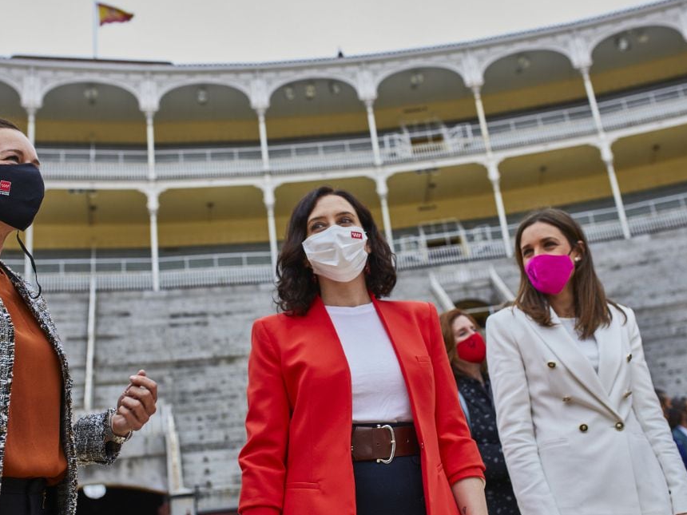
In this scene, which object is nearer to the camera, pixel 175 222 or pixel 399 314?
pixel 399 314

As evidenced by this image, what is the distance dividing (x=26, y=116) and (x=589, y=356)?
1084 inches

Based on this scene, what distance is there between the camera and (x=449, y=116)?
95.5ft

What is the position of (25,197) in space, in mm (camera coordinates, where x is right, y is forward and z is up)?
(-1193, 2521, 225)

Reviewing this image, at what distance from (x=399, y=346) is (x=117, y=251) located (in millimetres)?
25859

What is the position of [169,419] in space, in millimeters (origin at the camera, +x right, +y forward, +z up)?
(-3339, 12930, -3116)

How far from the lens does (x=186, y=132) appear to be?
1131 inches

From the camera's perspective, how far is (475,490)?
8.92 feet

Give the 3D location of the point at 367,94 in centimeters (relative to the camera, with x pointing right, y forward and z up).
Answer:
(94, 2599, 629)

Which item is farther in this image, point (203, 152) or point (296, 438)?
point (203, 152)

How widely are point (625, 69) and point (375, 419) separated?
29.1m

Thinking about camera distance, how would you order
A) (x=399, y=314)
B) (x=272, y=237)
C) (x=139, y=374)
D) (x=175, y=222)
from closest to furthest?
(x=139, y=374) < (x=399, y=314) < (x=272, y=237) < (x=175, y=222)

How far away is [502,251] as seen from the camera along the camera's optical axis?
2328 cm

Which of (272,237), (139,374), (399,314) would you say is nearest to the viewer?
(139,374)

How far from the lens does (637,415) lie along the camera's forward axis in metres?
3.42

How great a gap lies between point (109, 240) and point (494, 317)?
83.9ft

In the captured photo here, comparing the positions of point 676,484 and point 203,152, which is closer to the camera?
point 676,484

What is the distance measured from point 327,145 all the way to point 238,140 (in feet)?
12.8

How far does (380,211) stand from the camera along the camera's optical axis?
29.1 m

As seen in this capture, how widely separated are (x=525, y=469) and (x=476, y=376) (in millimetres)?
1976

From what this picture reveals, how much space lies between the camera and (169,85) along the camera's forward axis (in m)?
25.6

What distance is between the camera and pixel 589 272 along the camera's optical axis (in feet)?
12.4

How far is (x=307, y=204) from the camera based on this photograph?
3257mm
